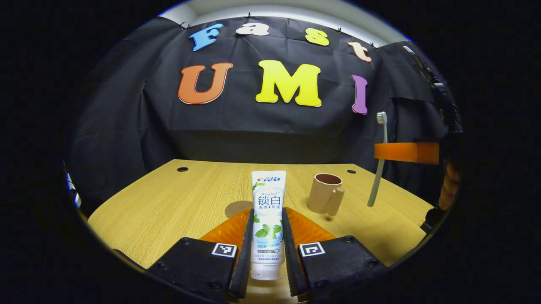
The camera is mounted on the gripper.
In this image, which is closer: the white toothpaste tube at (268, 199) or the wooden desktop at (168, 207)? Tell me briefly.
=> The nearer one is the white toothpaste tube.
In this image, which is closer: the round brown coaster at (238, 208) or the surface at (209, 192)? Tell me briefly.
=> The nearer one is the round brown coaster at (238, 208).
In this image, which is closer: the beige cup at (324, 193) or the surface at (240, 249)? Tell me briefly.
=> The nearer one is the surface at (240, 249).
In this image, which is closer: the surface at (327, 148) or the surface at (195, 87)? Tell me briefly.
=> The nearer one is the surface at (195, 87).
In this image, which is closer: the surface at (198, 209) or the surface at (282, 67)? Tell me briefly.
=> The nearer one is the surface at (198, 209).
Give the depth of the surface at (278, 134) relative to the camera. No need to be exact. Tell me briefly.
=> I'd say 65 cm.
